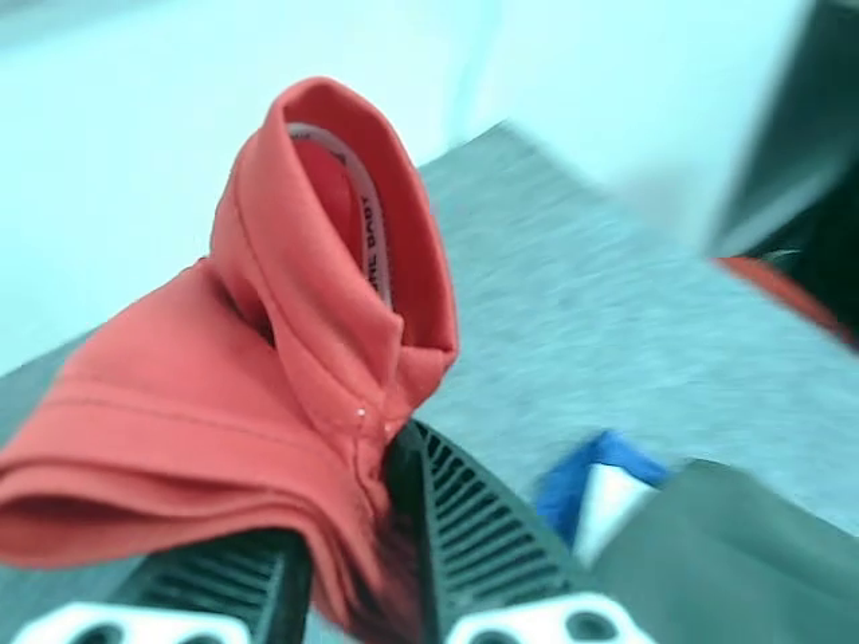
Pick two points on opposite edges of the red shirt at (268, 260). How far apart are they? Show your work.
Actual span ≈ 7.3 cm
Edges: (190, 542), (319, 78)
Apparent span = √((319 − 190)² + (542 − 78)²) = 482 px
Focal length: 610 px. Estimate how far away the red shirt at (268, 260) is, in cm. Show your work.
Depth = focal length × actual span ÷ apparent span = 610 × 7.3 ÷ 482 = 9.2 cm
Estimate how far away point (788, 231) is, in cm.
126.9
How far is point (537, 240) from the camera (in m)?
0.505
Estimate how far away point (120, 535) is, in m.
0.081
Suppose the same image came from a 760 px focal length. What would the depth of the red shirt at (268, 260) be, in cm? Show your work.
Depth = focal length × actual span ÷ apparent span = 760 × 7.3 ÷ 482 = 11.5 cm
